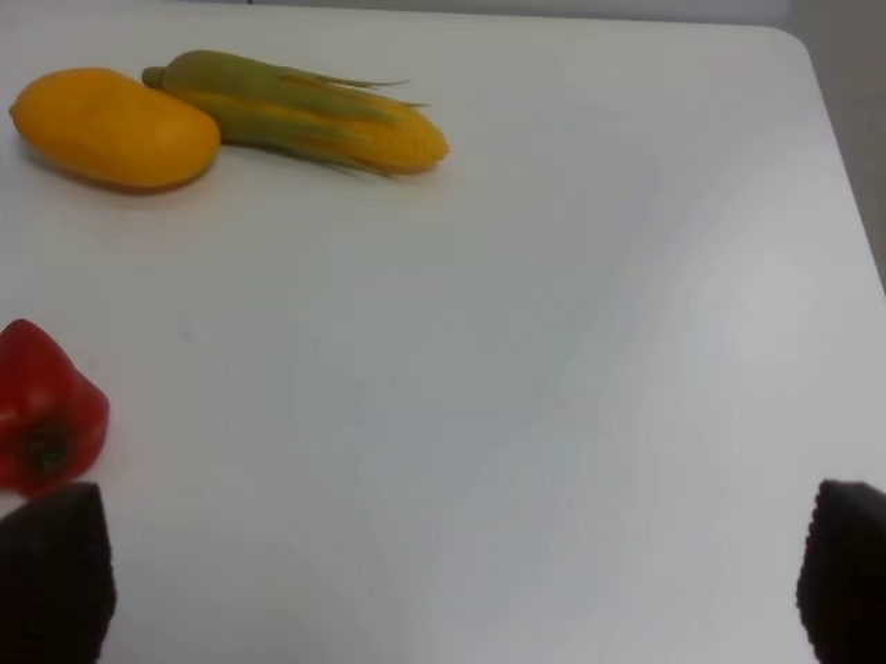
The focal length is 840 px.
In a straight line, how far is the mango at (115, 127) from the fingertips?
0.411 metres
